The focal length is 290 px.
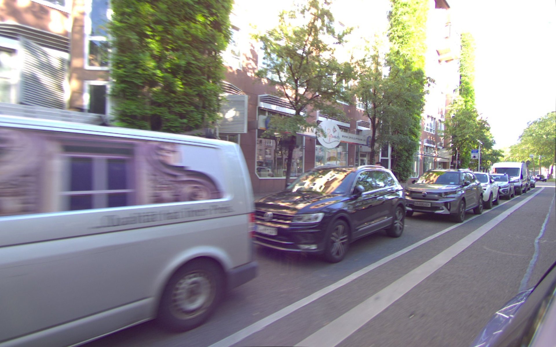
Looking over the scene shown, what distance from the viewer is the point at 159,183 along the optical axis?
8.52 ft

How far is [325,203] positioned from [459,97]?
35.3 m

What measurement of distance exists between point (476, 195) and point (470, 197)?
1.02 meters

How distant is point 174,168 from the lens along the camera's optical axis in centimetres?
272

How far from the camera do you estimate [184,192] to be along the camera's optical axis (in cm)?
276

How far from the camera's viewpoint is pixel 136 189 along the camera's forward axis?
96.9 inches

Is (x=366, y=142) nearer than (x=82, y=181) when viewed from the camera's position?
No

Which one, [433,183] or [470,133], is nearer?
[433,183]

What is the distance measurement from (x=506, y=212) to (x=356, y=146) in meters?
11.9

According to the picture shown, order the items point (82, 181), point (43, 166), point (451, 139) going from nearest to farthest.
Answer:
1. point (43, 166)
2. point (82, 181)
3. point (451, 139)

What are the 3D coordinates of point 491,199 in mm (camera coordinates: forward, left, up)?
(12264, -9256, -1225)

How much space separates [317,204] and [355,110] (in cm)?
1839

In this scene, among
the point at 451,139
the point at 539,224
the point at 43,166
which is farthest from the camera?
the point at 451,139

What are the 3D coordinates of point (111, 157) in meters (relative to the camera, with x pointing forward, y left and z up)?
(2.34, 1.32, 0.10)

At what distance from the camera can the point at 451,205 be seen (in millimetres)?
8541

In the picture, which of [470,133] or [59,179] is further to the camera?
[470,133]

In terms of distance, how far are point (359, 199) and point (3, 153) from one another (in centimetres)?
495

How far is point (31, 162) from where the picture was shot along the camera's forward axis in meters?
2.00

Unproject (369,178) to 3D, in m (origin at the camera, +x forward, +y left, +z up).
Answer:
(6.18, -2.05, -0.18)

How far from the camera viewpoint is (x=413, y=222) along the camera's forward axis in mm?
8438

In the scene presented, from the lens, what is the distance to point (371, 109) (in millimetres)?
15810

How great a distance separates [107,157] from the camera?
2.32 metres

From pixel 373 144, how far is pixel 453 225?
10850 millimetres
